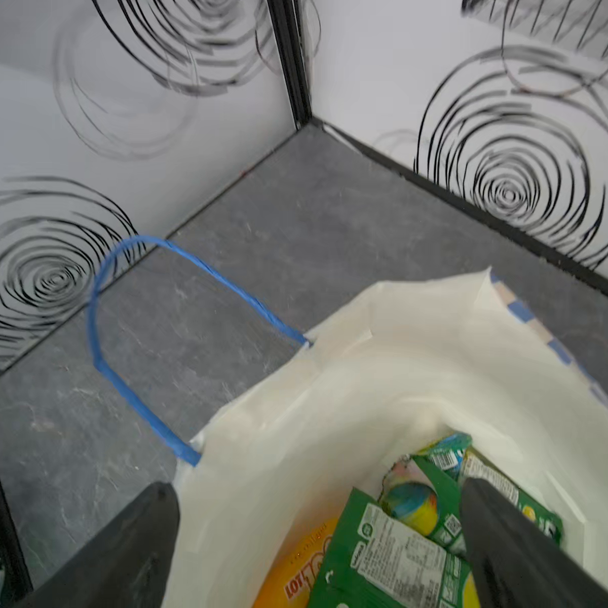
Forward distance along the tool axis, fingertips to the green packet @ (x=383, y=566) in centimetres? 9.9 centimeters
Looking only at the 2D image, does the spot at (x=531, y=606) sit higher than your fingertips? no
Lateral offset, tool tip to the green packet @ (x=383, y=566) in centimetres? right by 5.8 centimeters
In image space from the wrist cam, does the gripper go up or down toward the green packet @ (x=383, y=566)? down
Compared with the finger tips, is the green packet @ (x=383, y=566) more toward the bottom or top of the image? bottom
